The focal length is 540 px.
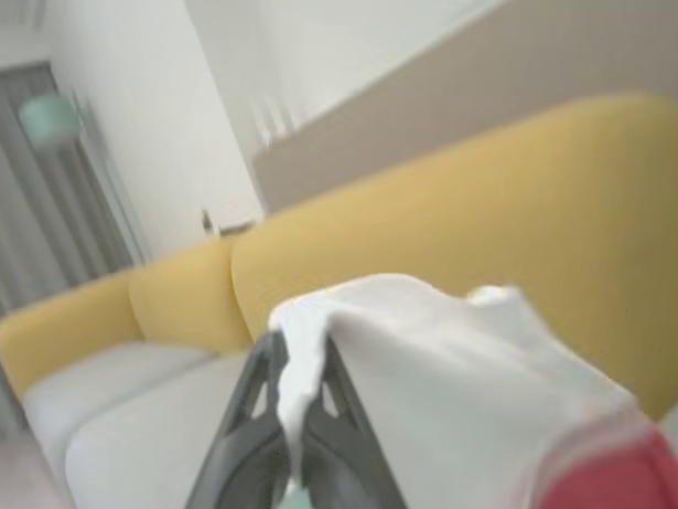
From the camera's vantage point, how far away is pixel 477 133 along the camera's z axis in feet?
3.725

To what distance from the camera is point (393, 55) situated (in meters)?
1.576

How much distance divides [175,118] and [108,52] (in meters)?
0.657

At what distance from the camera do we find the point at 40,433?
163.7 centimetres

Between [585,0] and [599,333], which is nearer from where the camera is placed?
[599,333]

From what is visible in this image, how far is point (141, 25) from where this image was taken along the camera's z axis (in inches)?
83.48

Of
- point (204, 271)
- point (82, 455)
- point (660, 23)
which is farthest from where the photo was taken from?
point (204, 271)

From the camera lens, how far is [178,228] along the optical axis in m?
2.576

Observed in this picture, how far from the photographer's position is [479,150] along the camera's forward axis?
0.836 meters

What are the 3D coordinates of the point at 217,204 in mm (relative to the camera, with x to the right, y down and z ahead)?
(-482, -196, 2131)

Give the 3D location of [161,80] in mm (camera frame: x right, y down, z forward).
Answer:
(-703, -688, 2142)

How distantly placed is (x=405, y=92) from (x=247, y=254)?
1.880 feet

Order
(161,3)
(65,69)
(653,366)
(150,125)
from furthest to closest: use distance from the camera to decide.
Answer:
(65,69)
(150,125)
(161,3)
(653,366)

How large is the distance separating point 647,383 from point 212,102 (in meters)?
1.608

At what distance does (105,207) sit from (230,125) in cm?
191.2

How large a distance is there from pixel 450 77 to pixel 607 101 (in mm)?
425

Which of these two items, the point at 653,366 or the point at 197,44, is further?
the point at 197,44

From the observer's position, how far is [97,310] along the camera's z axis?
2449mm

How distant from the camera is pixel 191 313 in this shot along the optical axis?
6.056 ft

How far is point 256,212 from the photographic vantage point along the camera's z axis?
1.919 m

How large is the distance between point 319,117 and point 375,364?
1434 millimetres

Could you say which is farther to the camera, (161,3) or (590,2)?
(161,3)

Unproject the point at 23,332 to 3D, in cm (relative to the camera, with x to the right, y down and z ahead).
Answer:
(-145.7, 35.7, 234.5)
